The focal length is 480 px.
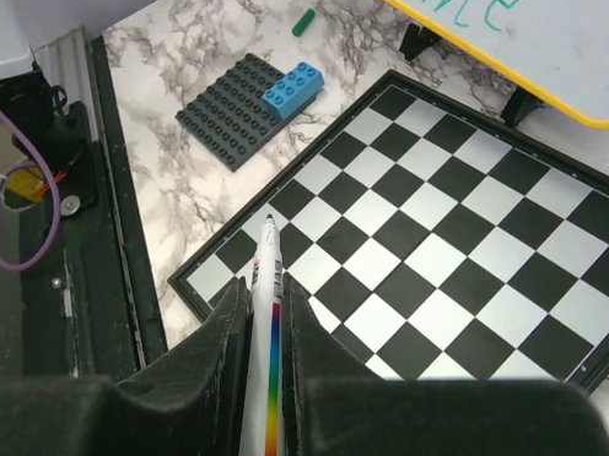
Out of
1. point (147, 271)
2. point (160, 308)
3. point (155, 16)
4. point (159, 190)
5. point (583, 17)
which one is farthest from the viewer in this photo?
point (155, 16)

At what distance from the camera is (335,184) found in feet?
1.503

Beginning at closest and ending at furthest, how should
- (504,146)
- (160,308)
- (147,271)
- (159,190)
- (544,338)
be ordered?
(544,338)
(504,146)
(160,308)
(147,271)
(159,190)

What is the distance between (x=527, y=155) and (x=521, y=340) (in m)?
0.163

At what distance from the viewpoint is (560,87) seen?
0.341 meters

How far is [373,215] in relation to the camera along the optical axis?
0.431 meters

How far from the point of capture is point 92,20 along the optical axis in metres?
0.781

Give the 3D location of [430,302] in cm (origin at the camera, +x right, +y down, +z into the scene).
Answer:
(9.8, 5.8, 37.8)

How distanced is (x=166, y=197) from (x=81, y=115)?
225 mm

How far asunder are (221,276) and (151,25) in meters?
0.480

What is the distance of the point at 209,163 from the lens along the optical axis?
0.550 m

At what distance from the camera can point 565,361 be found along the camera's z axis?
1.090 feet

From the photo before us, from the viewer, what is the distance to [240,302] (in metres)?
0.131

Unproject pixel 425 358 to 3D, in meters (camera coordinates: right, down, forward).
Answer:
(0.089, 0.097, 0.359)

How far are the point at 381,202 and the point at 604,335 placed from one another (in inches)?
7.72

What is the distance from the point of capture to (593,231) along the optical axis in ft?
1.215

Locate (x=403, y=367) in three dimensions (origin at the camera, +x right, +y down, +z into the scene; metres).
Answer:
(0.074, 0.104, 0.361)

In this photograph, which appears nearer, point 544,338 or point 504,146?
point 544,338

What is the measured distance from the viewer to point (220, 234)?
0.469 metres

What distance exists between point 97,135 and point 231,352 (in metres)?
0.616

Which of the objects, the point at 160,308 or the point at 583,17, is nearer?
the point at 583,17

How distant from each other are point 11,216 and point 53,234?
112 millimetres

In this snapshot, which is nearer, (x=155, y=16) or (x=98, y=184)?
(x=98, y=184)
